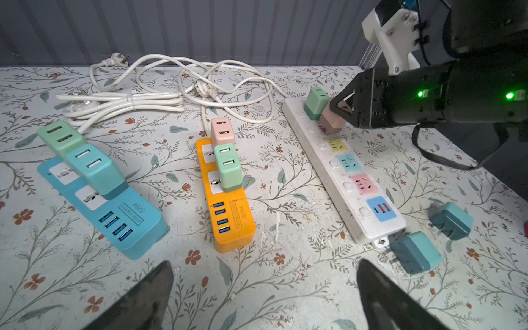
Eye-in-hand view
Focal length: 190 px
If the gripper pushed the pink plug at 222,135 sideways away from itself, which way would the pink plug at 222,135 slide, left or right, from the camera's view?
left
If the orange power strip at 230,211 slid a bit rightward in the camera's view, would the room between it and the gripper become larger or smaller?
smaller
Looking through the wrist camera, on which side of the gripper would you find the pink plug at 222,135: right or left?
left
If the image is revealed gradually from the bottom up, which of the orange power strip at 230,211 or the pink plug at 222,135 appears last?
the pink plug
If paint floods the photo upward from the bottom, does the orange power strip at 230,211 stay clear of it longer than the pink plug at 222,135?
no
Seen from the camera, would moving rightward make the gripper's sideways miss of the orange power strip at 230,211 worse?
yes
